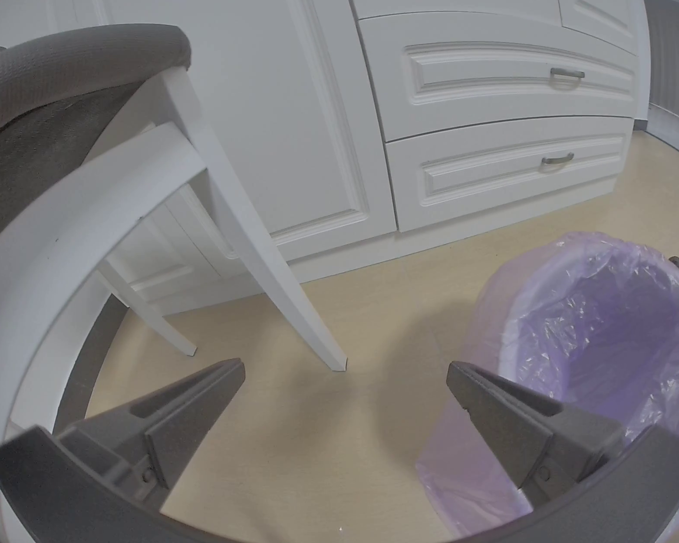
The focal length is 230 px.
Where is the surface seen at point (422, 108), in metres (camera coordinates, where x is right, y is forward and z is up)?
(0.126, 0.276, 0.246)

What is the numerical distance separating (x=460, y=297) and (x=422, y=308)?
77 mm

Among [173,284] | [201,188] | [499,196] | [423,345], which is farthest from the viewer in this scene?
[173,284]

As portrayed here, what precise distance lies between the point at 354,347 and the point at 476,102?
467mm

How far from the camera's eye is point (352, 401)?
329 millimetres

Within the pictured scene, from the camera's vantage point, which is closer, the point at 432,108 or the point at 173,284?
the point at 432,108

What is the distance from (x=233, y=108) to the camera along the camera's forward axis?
0.840 feet

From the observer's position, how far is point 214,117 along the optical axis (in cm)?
26.0

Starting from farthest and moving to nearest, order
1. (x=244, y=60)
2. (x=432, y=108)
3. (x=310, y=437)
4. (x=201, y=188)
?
(x=310, y=437) → (x=432, y=108) → (x=244, y=60) → (x=201, y=188)

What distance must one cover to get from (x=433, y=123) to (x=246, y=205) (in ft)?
1.028

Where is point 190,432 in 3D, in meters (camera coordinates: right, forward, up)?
(-0.049, 0.057, -0.054)

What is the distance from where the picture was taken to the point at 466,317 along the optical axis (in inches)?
14.42

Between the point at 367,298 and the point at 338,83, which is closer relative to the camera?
the point at 338,83

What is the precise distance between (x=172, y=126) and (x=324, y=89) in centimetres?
23.7

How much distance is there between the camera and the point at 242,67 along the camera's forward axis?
0.711 ft

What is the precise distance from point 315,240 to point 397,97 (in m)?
0.291

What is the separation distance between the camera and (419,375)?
328 mm

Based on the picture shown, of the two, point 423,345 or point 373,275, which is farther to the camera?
point 373,275

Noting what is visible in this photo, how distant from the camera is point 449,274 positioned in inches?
17.27

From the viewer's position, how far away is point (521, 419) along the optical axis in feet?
0.147

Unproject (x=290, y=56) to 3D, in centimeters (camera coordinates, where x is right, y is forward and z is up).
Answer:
(-6.8, 21.6, 28.1)

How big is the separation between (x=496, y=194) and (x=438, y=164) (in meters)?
0.164

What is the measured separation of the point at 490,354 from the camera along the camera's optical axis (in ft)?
0.379
